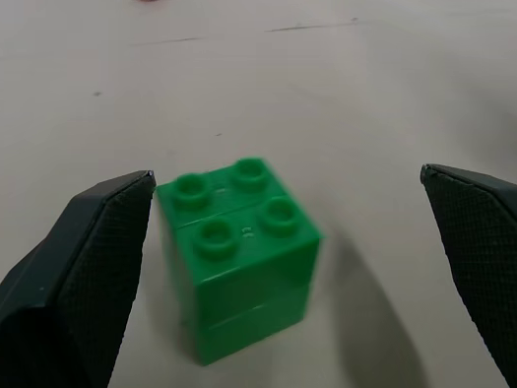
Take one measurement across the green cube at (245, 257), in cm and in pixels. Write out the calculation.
Real size ≈ 5.0 cm
Edge pixels: (220, 168), (268, 335)
Apparent size = √((268 − 220)² + (335 − 168)²) = 174 px
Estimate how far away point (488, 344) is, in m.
0.073
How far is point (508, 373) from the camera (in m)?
0.067
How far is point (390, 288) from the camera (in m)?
0.123
